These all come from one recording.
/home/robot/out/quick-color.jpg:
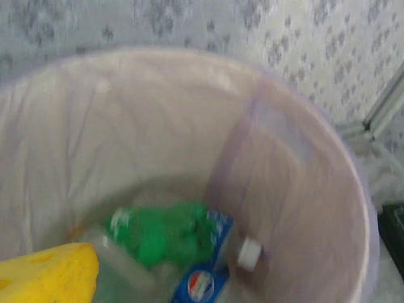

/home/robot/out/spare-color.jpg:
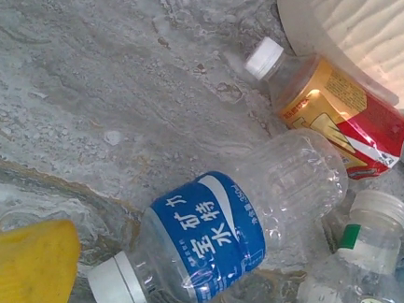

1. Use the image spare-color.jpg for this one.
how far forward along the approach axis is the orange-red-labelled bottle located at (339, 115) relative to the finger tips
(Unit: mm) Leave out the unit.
161
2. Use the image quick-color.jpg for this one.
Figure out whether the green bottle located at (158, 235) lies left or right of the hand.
left
